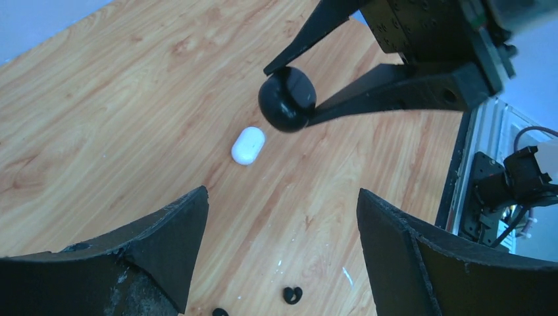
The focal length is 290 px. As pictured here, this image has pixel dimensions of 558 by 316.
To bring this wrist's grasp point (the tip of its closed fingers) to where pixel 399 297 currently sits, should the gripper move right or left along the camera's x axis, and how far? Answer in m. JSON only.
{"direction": "right", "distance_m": 0.040}

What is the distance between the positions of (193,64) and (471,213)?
0.576 metres

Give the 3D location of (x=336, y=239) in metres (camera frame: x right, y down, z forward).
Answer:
(0.081, 0.123, 0.440)

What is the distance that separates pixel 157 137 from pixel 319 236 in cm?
28.7

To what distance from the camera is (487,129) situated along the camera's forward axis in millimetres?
652

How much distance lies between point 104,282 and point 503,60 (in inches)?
6.67

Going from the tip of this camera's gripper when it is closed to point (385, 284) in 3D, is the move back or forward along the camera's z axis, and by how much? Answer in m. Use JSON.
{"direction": "back", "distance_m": 0.043}

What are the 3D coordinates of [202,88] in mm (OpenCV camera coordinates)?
(-139, -124, 486)

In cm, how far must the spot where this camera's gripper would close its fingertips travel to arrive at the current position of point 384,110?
8.1

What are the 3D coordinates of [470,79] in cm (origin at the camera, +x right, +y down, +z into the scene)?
(8.2, -3.6, 12.4)

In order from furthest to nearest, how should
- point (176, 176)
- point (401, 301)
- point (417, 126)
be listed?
point (417, 126), point (176, 176), point (401, 301)

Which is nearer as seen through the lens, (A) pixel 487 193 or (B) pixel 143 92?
(B) pixel 143 92

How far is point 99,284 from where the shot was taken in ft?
0.199

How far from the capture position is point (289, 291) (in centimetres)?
38.2

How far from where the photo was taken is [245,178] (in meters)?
0.442

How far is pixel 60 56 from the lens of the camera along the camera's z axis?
1.439 feet

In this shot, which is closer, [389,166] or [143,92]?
[143,92]

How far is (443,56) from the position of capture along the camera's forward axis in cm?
14.2

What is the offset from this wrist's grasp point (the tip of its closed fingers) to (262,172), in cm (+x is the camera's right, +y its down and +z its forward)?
(-3.3, 0.2, 30.3)

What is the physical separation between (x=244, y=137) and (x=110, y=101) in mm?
212

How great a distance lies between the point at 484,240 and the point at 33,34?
81.0 cm

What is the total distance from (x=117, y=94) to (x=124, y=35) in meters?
0.122

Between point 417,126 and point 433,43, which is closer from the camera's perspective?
point 433,43

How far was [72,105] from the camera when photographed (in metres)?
0.412

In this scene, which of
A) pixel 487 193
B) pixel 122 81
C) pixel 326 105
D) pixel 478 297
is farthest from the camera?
pixel 487 193

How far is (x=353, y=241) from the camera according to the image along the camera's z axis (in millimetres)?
447

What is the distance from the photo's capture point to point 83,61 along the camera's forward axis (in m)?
0.445
